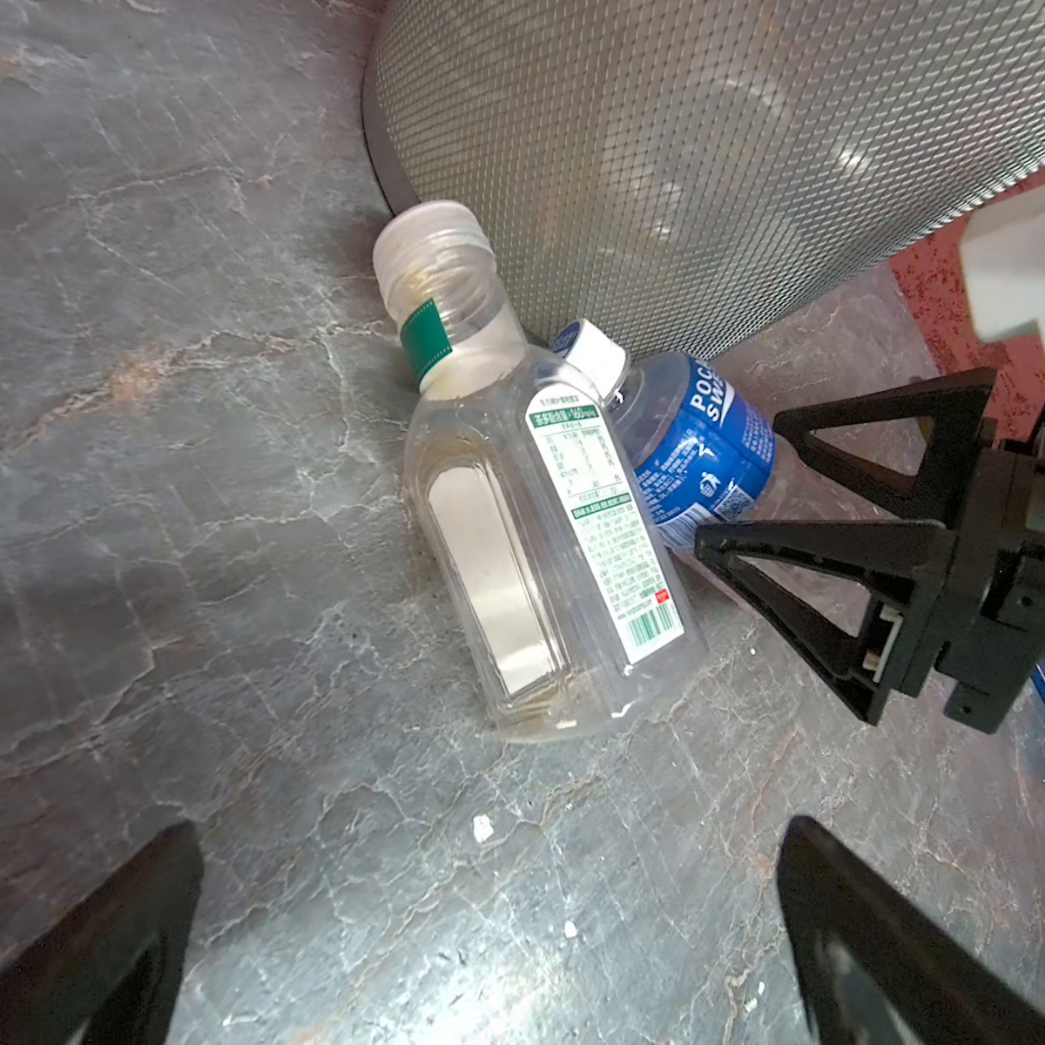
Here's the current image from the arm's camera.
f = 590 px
(1) Stitching this image onto the right end of a panorama, would the blue bottle @ x=696, y=437 sit nearer the stitch line than the far edge?
[A] no [B] yes
Solution: [A]
(2) Pushing the blue bottle @ x=696, y=437 from its left side in the image, would it travel toward the edge or the middle of the photo?
[A] the middle [B] the edge
Solution: [B]
